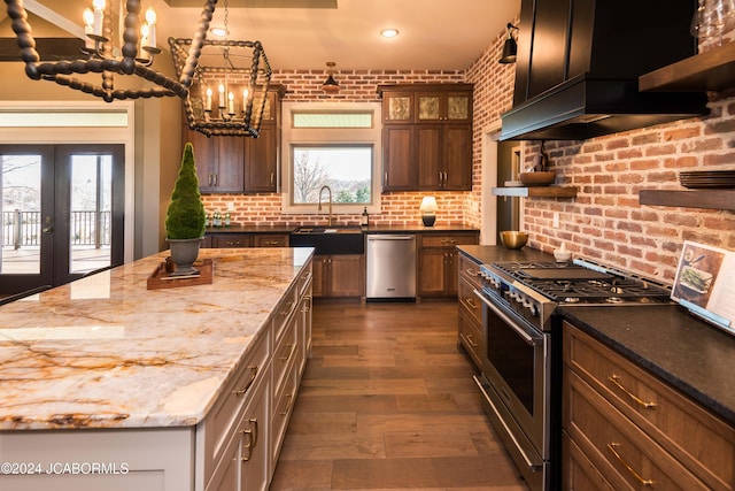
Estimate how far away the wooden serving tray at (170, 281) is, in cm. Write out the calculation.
Opposite edges: (147, 277), (213, 271)
True span ≈ 33.8 cm
Apparent span = √((213 - 147)² + (277 - 271)²) = 66 px
Focal length ≈ 420 px
Distance from the camera = focal length · true span / apparent span = 420 · 33.8 / 66 = 215.1 cm
